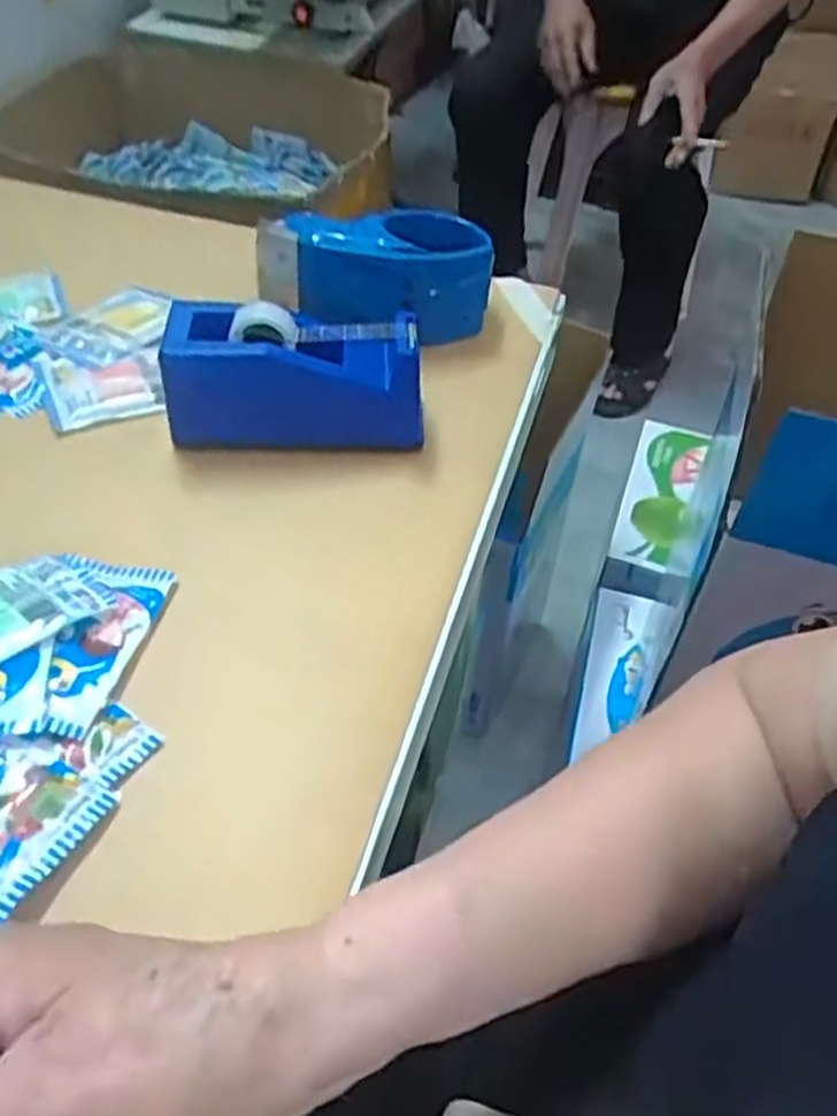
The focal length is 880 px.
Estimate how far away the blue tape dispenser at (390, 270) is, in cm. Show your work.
Edge pixels: (257, 277), (490, 277)
Physical size ≈ 16.2 cm
Apparent size = 490 - 257 = 233 px
Distance = focal length × physical size / apparent size = 880 × 16.2 / 233 = 61.2 cm
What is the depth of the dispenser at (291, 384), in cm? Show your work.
Edge pixels: (161, 374), (421, 379)
Physical size ≈ 15.4 cm
Apparent size = √((421 - 161)² + (379 - 374)²) = 260 px
Distance = focal length × physical size / apparent size = 880 × 15.4 / 260 = 52.1 cm
